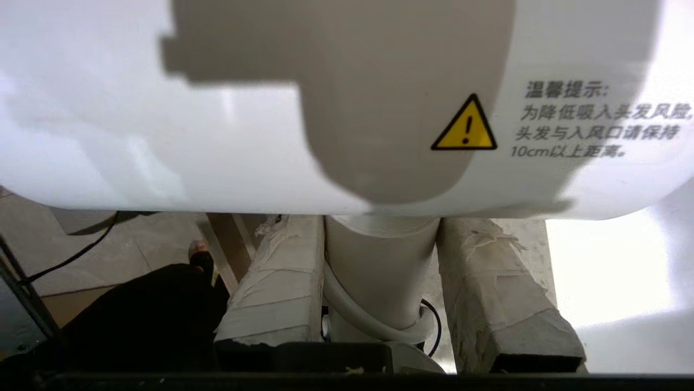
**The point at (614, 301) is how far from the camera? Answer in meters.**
0.300 m

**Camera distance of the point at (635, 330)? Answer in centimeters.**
29.1 cm

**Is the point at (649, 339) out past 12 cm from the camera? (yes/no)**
yes

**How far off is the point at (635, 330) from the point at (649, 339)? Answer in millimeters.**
10 mm

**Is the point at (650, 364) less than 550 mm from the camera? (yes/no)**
yes

